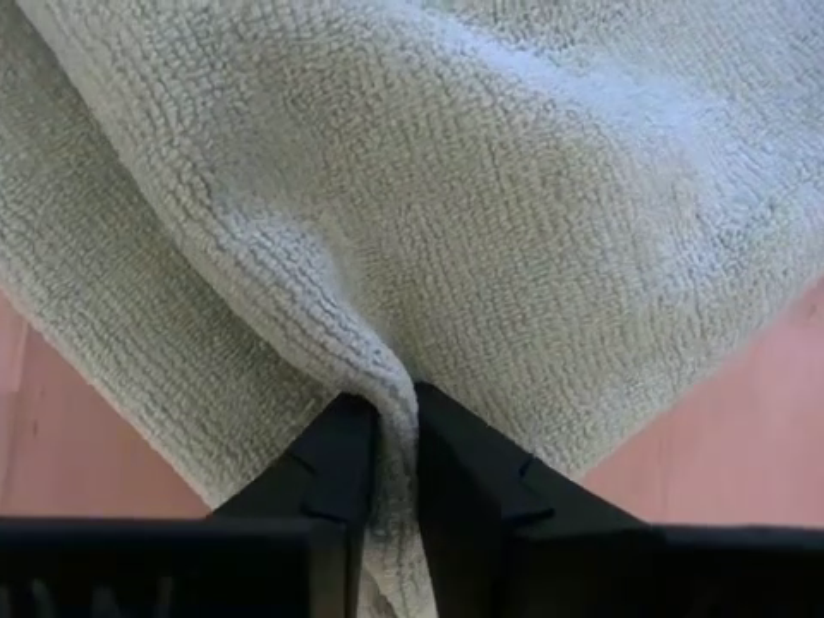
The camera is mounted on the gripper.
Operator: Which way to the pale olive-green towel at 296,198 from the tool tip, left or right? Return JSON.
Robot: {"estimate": "left"}
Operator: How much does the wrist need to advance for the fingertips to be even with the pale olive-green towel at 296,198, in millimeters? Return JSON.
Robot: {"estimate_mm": 12}
